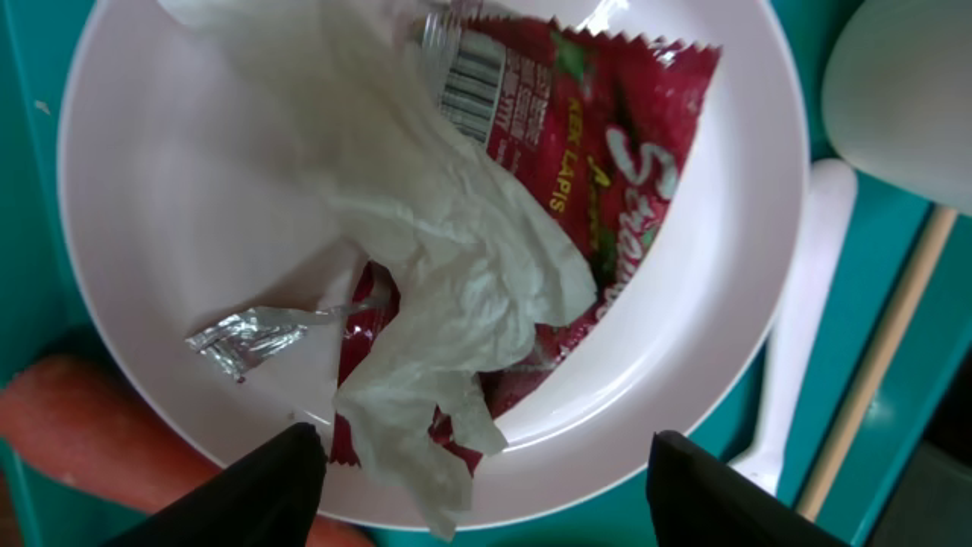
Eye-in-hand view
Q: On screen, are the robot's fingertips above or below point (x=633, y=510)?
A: Above
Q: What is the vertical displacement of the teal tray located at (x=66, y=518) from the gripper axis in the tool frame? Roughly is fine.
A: 3 in down
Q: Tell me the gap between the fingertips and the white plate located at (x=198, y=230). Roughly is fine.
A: Approx. 4 in
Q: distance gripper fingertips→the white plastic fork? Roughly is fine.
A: Approx. 5 in
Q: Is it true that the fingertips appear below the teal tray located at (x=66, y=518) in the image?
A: No
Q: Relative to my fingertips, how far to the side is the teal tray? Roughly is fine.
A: 5 in left
